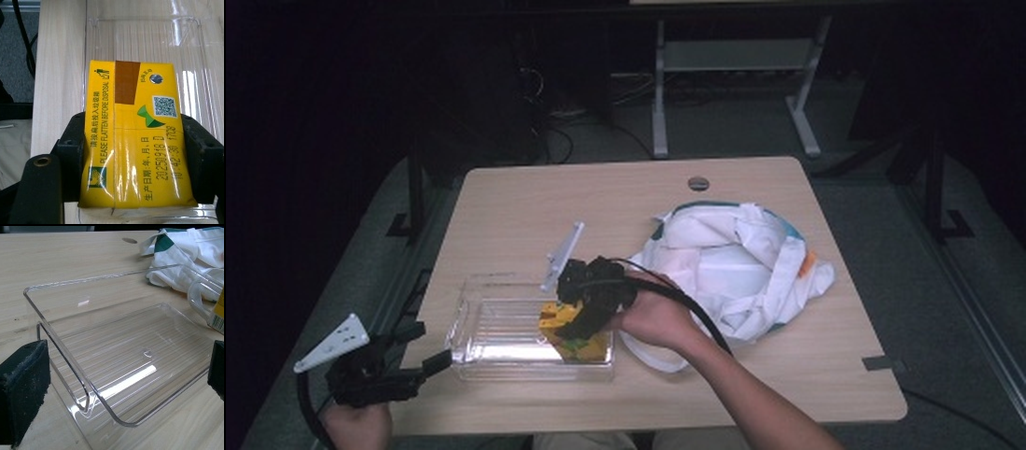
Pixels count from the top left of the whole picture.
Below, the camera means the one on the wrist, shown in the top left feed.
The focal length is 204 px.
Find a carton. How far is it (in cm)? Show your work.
Position in the image: (133, 135)
Endpoints: (84, 133), (183, 136)
Apparent size = √((183 − 84)² + (136 − 133)²) = 99 px
Physical size ≈ 3.5 cm
Distance from the camera = focal length × physical size ÷ apparent size = 204 × 3.5 ÷ 99 = 7.2 cm
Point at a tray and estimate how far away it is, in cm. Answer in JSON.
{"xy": [217, 70], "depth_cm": 27.2}
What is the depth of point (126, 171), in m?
0.064
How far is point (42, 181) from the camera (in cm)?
5.1
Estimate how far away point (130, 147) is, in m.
0.067
